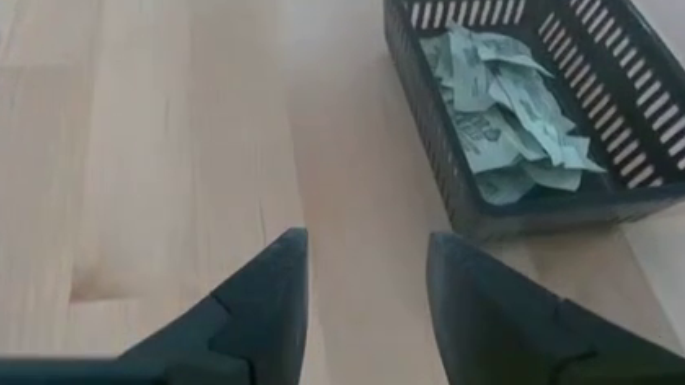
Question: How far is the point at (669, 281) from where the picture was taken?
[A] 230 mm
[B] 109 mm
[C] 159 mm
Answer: A

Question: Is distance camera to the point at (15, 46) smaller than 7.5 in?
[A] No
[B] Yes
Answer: A

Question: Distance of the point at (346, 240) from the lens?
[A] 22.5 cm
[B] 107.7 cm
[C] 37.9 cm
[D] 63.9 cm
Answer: A

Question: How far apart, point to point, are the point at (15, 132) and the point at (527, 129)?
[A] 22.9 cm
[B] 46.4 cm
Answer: A

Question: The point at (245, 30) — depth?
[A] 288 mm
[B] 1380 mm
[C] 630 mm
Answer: A

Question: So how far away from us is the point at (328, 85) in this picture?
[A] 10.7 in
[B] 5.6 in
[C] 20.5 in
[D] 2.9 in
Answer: A

